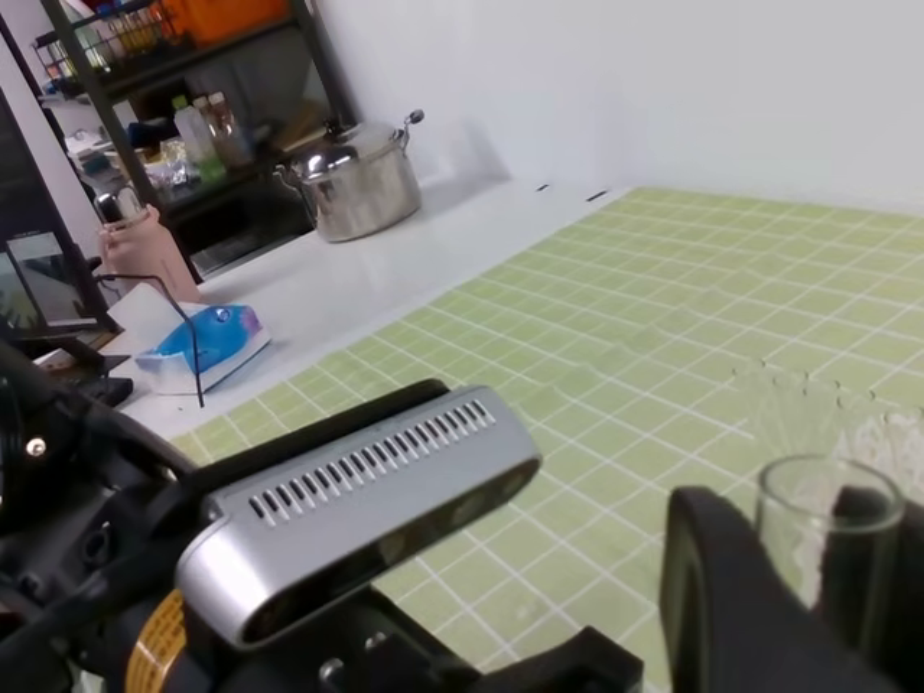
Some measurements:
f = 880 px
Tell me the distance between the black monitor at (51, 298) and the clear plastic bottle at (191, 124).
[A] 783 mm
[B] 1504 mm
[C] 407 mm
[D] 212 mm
[A]
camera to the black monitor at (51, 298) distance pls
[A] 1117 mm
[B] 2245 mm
[A]
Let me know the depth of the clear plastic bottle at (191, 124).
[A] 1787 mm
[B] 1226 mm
[A]
